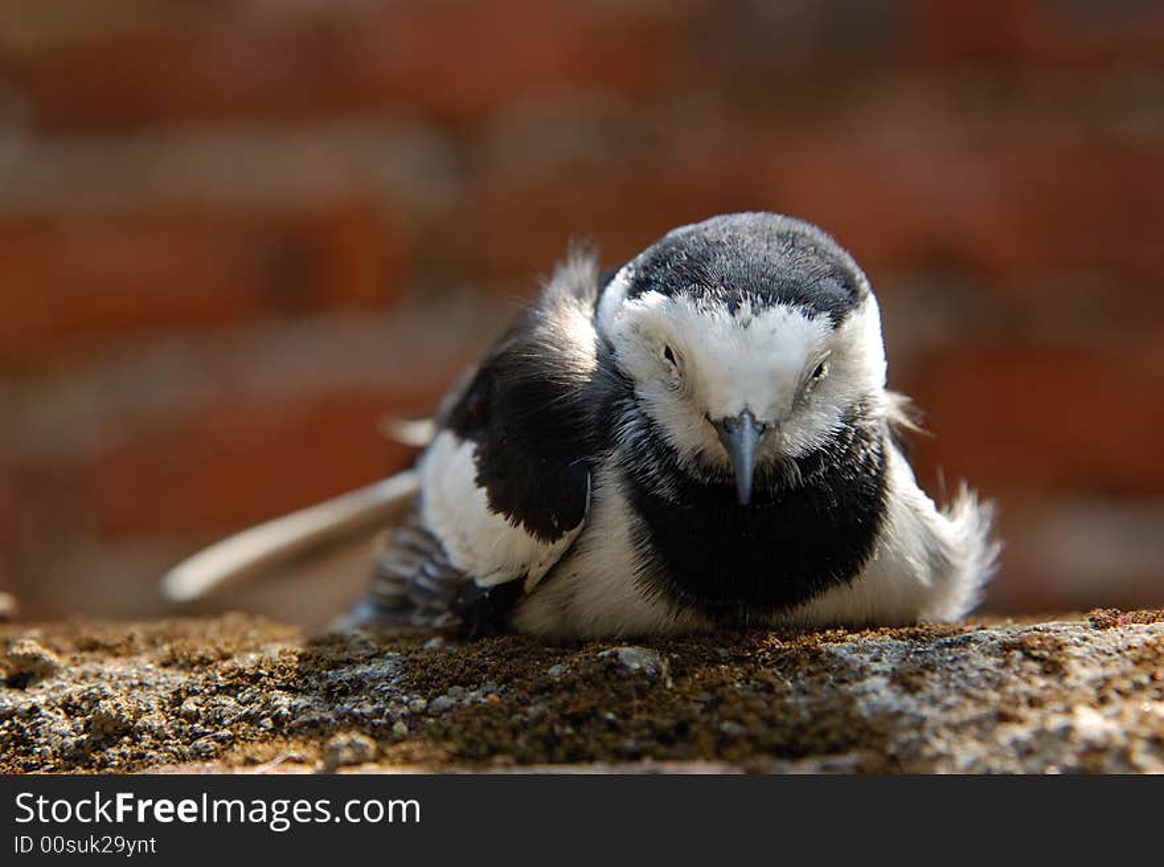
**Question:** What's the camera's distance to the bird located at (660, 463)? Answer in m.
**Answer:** Looks like 0.217 m.

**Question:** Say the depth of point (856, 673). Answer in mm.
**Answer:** About 187 mm from the camera.

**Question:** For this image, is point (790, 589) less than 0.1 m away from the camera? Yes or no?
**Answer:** no

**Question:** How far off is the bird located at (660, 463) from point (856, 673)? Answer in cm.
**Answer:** Roughly 4.0 cm.

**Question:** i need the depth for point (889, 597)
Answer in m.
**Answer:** The depth is 0.219 m.

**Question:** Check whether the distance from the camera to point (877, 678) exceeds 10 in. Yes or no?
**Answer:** no

